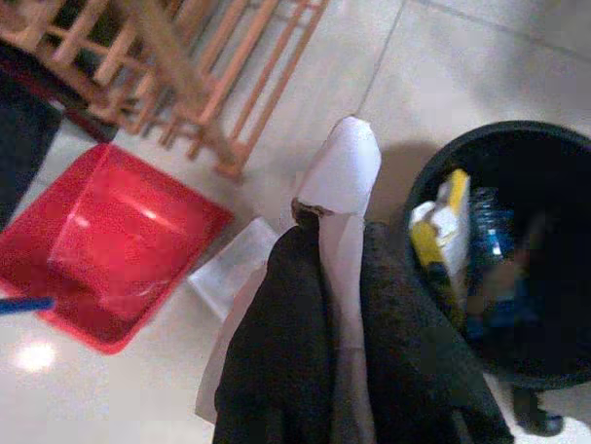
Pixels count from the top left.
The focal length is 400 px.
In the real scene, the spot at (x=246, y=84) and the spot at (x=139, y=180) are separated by 24.2 centimeters, point to point.
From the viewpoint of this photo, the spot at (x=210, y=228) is 63.5 centimeters away.
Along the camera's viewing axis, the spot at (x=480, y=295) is 51.8 centimeters out.
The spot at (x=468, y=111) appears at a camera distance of 68.9 centimeters.
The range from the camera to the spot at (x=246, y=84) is 68.0 centimeters.
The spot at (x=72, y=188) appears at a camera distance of 63.0 centimeters.
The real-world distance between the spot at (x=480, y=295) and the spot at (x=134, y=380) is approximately 52.3 centimeters.
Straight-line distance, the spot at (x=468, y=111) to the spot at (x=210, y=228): 48.7 centimeters.
